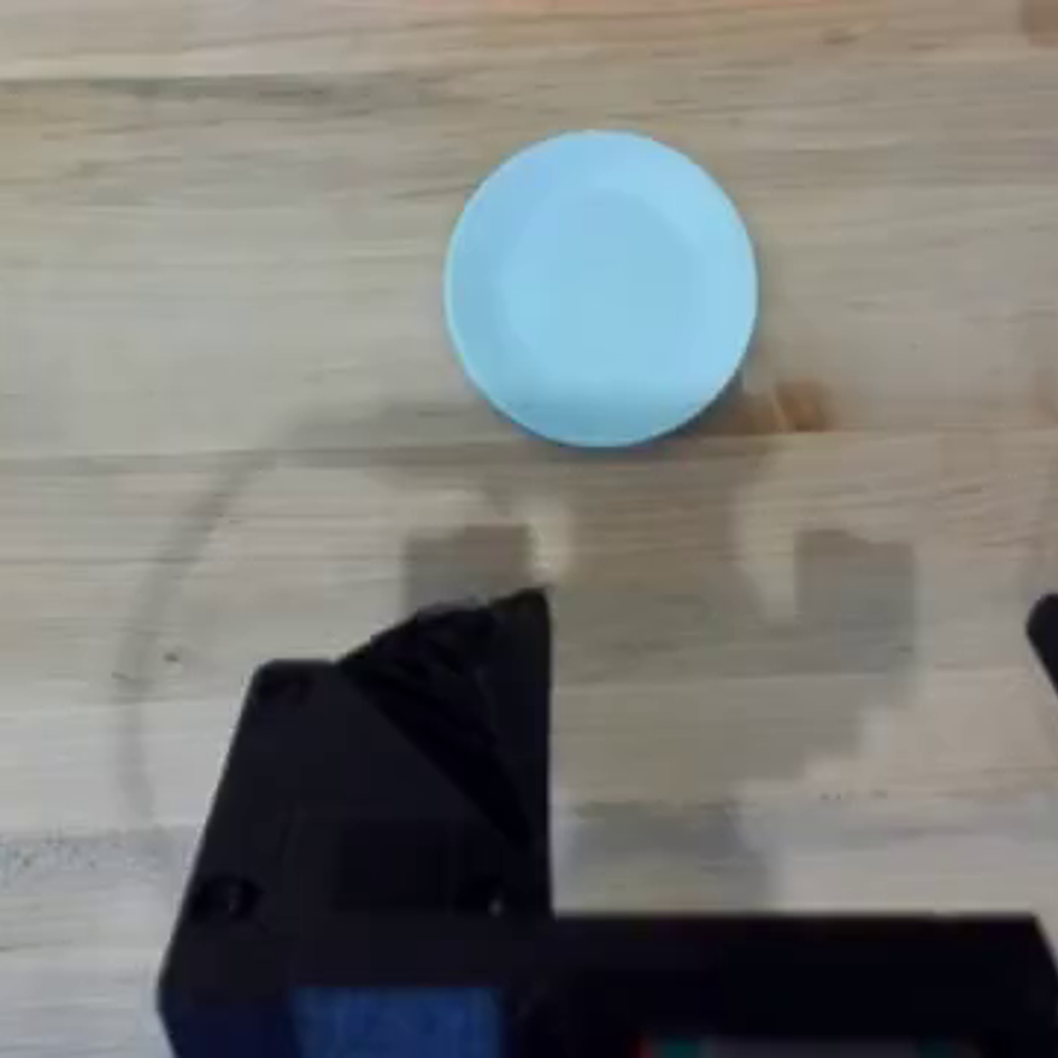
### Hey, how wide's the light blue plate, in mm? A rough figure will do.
about 114 mm

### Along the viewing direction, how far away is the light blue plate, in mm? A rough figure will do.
about 395 mm

